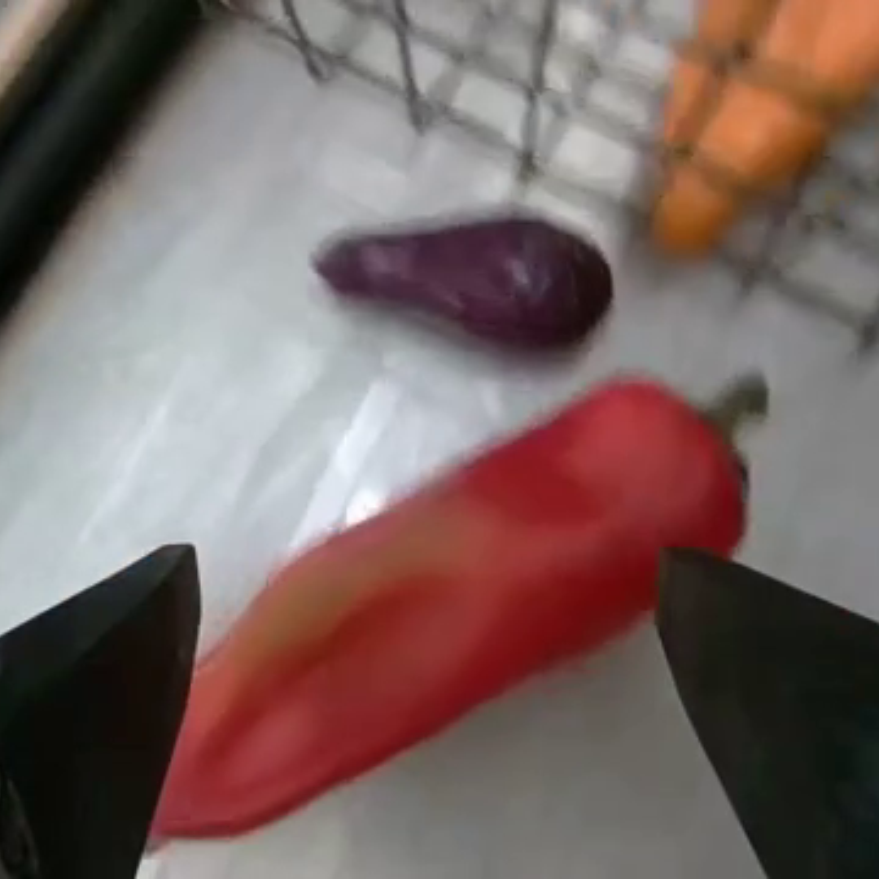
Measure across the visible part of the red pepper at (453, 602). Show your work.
Actual size ≈ 3.3 cm
Edges: (398, 503), (503, 690)
Apparent size = sqrt((503 - 398)^2 + (690 - 503)^2) = 214 px
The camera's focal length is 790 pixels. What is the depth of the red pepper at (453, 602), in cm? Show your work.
Depth = focal length * actual size / apparent size = 790 * 3.3 / 214 = 12.2 cm
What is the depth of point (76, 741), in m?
0.071
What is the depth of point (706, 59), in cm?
15.1
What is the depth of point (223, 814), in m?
0.113
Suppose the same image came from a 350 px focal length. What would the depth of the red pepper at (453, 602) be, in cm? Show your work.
Depth = focal length * actual size / apparent size = 350 * 3.3 / 214 = 5.4 cm
